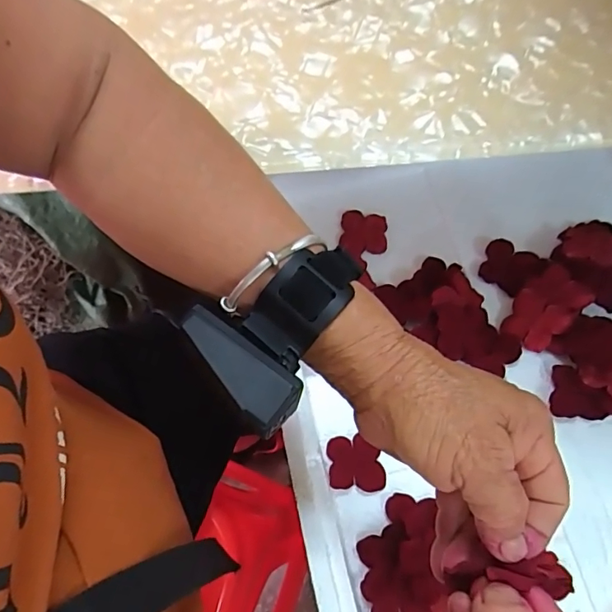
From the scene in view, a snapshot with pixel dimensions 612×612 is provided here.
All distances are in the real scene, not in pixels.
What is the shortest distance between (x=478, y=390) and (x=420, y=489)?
22.8cm

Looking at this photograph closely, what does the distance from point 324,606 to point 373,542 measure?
70 mm

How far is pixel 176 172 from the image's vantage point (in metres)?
0.22

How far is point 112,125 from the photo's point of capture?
8.52 inches

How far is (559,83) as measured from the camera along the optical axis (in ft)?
1.04

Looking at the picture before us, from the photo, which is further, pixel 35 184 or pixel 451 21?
pixel 451 21

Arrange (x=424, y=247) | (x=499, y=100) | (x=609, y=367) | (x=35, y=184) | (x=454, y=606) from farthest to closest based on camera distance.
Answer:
(x=424, y=247) > (x=609, y=367) > (x=499, y=100) > (x=35, y=184) > (x=454, y=606)

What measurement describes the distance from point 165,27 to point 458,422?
31.0cm

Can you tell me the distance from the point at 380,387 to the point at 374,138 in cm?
16.0

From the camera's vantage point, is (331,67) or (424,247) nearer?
(331,67)

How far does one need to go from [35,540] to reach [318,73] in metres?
0.30

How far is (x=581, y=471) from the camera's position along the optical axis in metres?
0.41

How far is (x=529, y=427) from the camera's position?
0.692 ft

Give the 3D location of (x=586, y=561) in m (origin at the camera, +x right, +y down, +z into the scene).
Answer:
(0.230, 0.209, 0.385)

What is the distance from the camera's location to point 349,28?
0.33m

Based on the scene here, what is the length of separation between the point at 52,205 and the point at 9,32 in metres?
0.55

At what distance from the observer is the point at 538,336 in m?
0.44

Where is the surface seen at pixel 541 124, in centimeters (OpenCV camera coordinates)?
(14.8, -11.3, 30.5)

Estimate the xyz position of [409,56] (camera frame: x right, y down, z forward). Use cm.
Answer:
(6.9, -16.5, 32.4)

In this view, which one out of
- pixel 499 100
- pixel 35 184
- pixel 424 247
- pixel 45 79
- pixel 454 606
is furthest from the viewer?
pixel 424 247

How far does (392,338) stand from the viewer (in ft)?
0.74

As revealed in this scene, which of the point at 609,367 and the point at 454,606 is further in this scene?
the point at 609,367

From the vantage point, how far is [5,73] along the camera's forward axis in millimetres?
186
